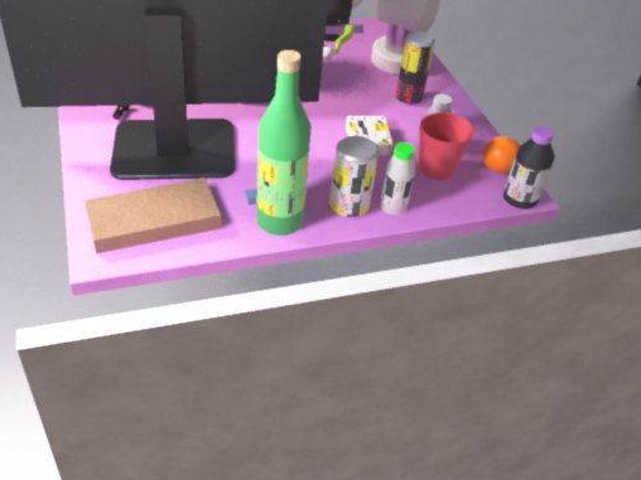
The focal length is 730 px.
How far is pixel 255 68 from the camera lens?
1198 millimetres

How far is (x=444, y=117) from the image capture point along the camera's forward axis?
128.7 cm

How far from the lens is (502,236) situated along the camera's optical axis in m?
2.32

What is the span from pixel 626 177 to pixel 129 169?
189.5 cm

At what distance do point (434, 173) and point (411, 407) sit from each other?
566 millimetres

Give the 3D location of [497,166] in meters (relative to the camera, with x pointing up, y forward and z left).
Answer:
(0.125, 1.288, -0.298)

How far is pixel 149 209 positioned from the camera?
1.14 m

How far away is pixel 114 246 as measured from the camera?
1101 millimetres

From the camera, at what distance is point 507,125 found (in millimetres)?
2746

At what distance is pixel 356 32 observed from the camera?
1.28 m

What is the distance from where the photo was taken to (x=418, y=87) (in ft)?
4.66

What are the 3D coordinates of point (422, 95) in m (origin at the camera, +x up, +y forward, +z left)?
(0.281, 1.442, -0.194)

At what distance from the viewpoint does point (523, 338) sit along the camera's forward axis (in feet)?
2.52

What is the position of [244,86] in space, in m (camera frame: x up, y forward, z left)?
(0.260, 1.219, 0.128)

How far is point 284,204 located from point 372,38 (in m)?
0.67
